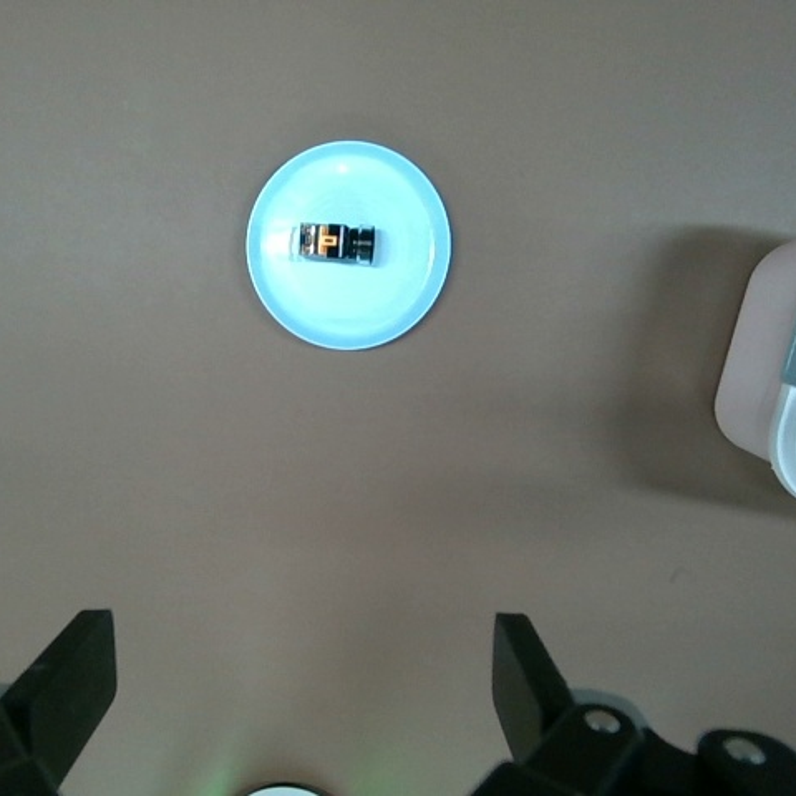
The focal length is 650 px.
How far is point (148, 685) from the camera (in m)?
0.674
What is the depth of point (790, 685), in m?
0.657
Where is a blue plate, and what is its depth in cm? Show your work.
Location: (357, 183)
Opposite edges: (349, 141), (349, 349)
Size in pixels = 349 - 141 = 208 px
Physical size ≈ 18.6 cm
Distance from the camera = focal length · physical size / size in pixels = 650 · 18.6 / 208 = 58.1 cm
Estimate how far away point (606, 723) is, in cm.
10.2
